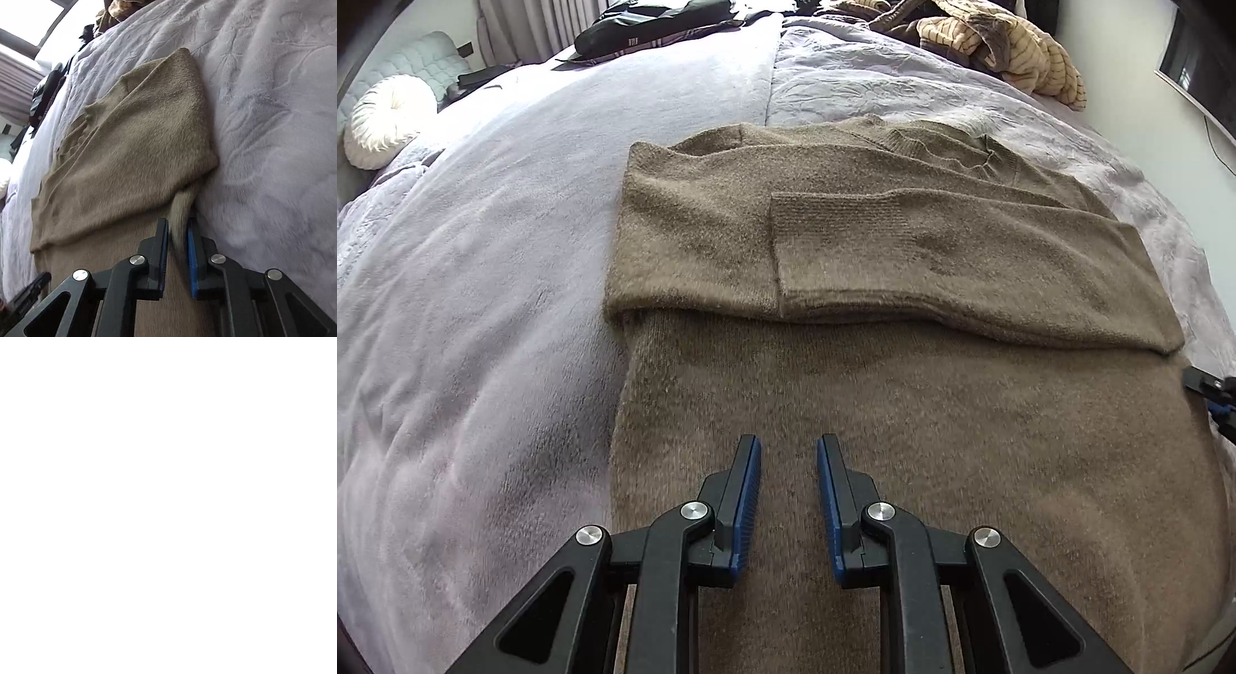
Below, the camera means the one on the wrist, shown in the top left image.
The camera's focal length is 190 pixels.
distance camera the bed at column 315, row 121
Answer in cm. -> 8
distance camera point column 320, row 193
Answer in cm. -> 7
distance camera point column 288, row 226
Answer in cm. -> 7
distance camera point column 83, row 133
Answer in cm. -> 30
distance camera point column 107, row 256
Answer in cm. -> 16
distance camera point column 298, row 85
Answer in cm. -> 9
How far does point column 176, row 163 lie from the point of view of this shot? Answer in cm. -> 13
